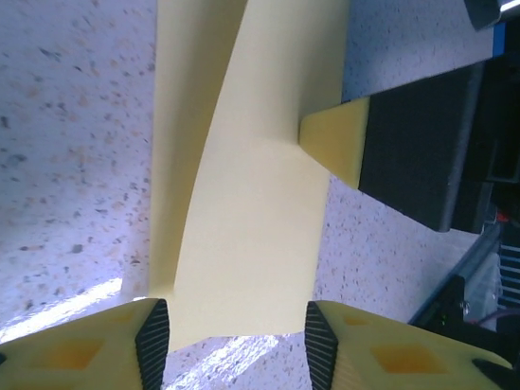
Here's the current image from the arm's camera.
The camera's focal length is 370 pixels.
- Could you estimate how far the paper at (247, 257) is from the fingertips of the gripper in cm? Round it.
= 10
